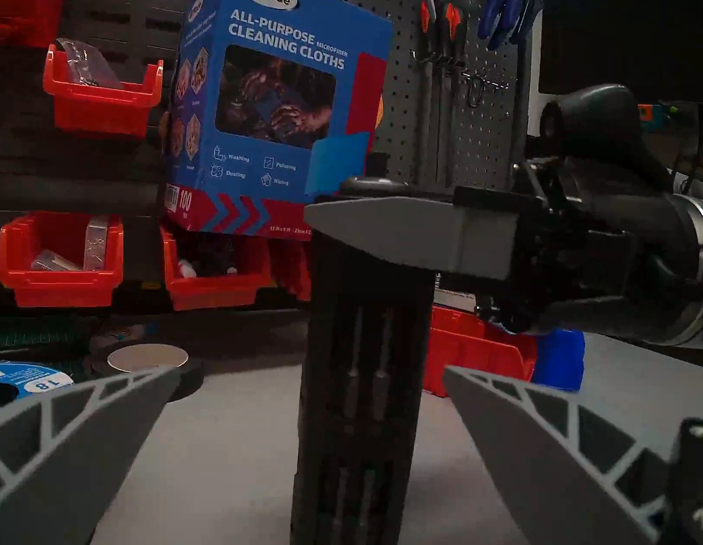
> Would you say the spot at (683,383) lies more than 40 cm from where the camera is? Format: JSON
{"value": true}
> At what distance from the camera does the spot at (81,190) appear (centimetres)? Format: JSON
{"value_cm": 47.7}
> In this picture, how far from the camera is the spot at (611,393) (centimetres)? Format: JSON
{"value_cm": 48.9}
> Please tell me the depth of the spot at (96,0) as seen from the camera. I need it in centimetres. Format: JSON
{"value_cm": 43.2}
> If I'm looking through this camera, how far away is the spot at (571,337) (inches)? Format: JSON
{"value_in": 18.8}
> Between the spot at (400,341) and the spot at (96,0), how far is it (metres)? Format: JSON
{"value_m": 0.552}
